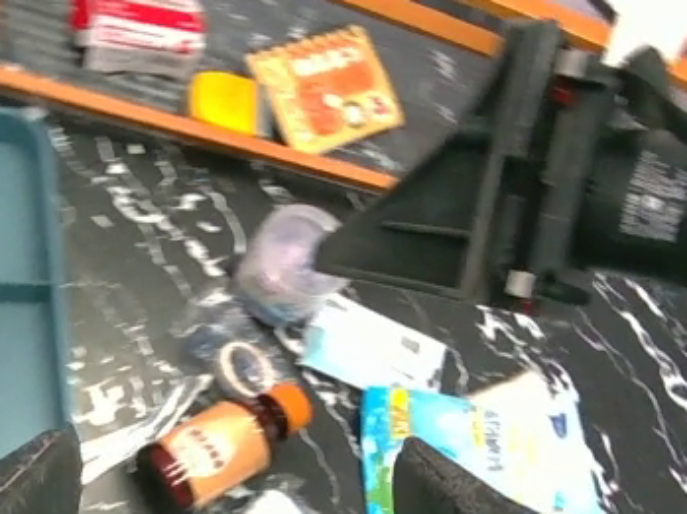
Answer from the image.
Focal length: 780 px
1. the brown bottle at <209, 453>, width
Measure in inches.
About 1.7 inches, judging by the image.
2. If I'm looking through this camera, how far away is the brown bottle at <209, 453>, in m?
About 0.396 meters.
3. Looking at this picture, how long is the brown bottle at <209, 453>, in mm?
Approximately 103 millimeters.
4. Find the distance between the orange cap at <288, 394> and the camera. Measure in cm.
The depth is 43.6 centimeters.
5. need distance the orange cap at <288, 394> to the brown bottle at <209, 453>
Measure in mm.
Just about 65 millimeters.
